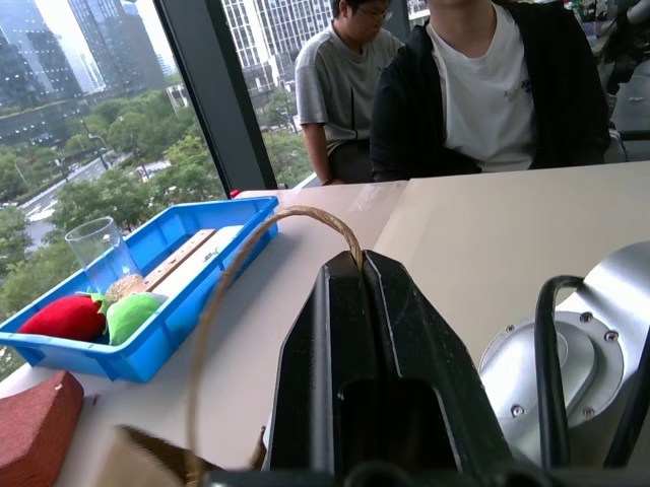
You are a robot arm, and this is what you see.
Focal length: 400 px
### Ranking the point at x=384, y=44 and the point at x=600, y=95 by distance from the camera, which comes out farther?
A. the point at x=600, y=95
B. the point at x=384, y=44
B.

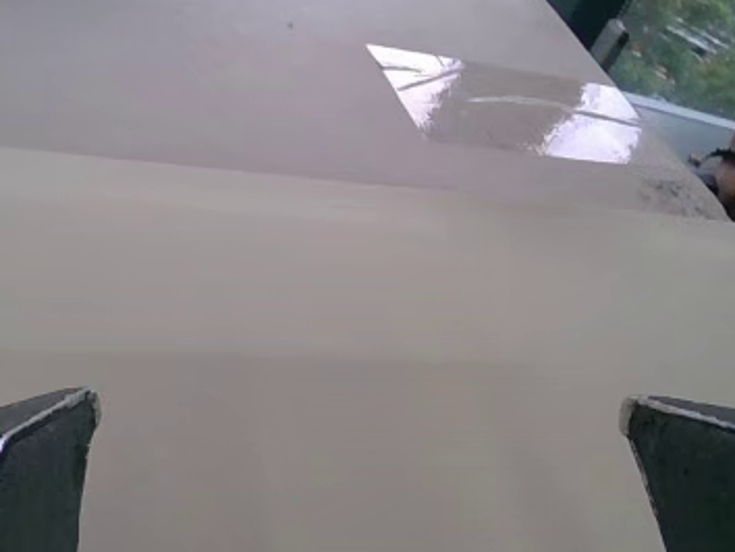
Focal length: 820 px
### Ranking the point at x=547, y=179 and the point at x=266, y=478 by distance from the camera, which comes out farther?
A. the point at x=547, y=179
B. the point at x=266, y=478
A.

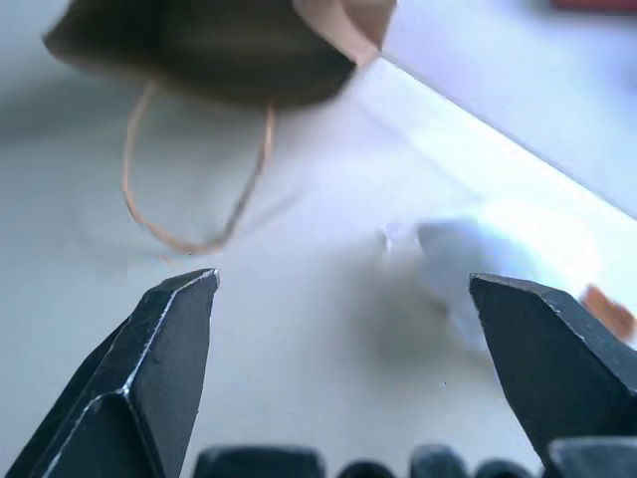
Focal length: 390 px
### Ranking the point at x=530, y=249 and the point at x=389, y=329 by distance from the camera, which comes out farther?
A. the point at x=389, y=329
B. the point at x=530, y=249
A.

